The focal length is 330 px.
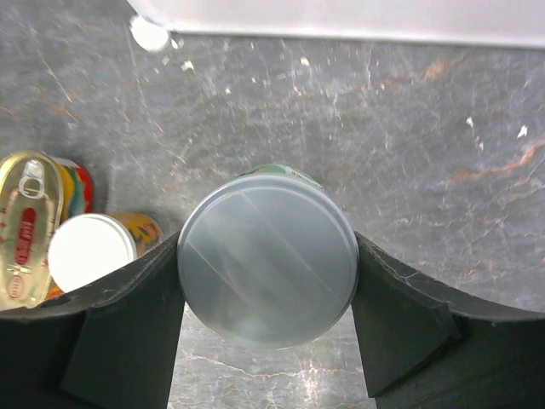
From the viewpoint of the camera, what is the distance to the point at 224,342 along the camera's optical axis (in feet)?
1.035

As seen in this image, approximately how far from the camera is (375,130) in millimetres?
307

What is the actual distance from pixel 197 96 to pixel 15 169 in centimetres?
17.0

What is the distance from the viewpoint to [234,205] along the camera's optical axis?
0.117 m

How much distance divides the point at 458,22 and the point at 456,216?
163 mm

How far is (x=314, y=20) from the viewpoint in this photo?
27.8cm

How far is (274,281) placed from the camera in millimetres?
122

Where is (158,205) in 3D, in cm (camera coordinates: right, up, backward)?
(-10.9, 0.0, -31.9)

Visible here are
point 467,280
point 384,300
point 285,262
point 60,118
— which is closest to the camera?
point 384,300

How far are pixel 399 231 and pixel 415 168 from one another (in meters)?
0.060

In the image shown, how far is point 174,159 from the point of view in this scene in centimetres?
31.8

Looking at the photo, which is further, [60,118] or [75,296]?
[60,118]

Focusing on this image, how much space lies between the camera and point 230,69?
1.032 feet

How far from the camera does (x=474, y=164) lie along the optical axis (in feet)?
0.989

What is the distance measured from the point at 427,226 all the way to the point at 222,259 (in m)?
0.244

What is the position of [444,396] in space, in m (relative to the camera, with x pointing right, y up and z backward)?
(0.037, -0.041, -0.071)

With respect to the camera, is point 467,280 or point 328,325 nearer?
point 328,325
